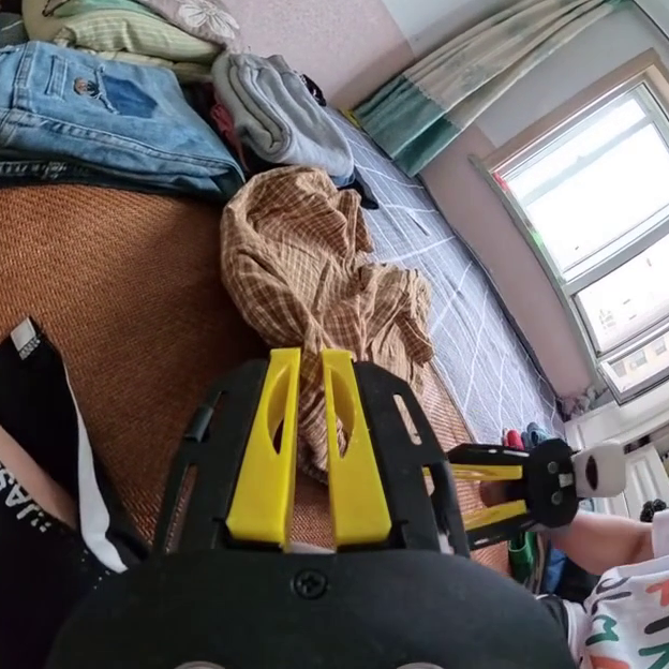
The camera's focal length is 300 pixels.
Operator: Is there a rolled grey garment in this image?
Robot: Yes.
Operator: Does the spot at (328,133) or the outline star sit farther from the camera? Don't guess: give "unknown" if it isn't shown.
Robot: unknown
